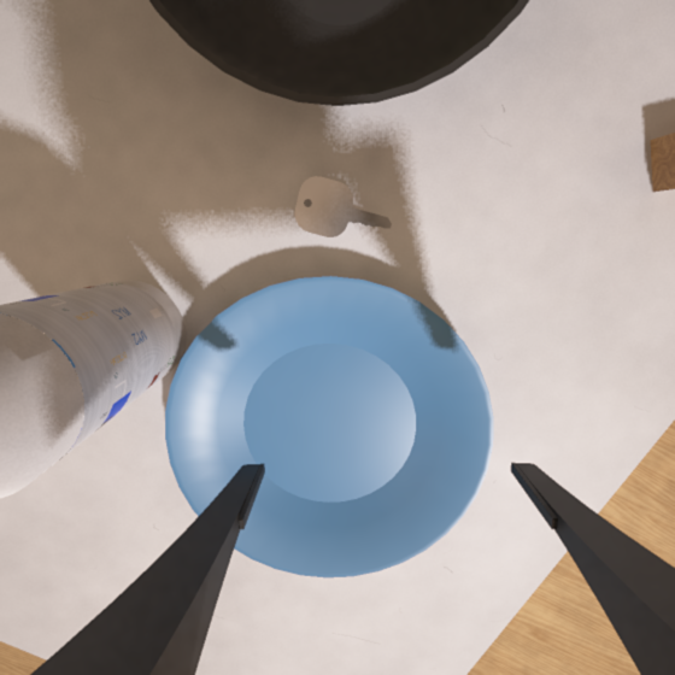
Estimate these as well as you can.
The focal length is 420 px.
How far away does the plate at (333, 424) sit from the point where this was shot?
Close to 23.9cm.
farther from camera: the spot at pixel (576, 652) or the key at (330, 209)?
Farther: the spot at pixel (576, 652)
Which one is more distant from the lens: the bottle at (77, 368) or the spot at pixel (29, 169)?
The spot at pixel (29, 169).
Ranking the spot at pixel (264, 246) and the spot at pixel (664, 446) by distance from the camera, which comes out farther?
The spot at pixel (664, 446) is more distant.
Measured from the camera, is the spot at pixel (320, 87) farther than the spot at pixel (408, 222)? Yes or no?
No.
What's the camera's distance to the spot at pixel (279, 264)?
It's about 22.1cm away.
